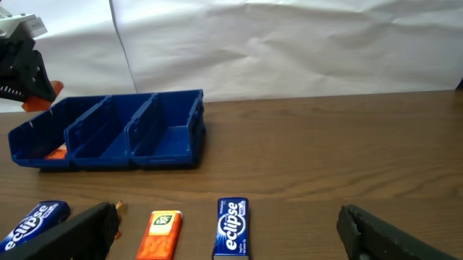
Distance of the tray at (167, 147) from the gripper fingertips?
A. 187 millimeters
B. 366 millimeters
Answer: B
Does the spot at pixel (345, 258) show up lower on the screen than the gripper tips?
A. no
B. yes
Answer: B
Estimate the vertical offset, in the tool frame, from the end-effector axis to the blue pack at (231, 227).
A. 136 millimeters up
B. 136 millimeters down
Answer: B
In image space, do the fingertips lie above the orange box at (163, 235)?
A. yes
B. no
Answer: A
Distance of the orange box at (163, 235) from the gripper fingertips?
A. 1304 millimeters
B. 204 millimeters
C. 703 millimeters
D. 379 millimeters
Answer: B
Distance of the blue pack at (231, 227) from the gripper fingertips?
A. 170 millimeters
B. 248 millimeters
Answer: A
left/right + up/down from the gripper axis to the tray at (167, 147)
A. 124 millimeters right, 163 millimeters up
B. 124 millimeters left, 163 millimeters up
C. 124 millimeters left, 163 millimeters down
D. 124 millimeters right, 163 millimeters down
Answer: C
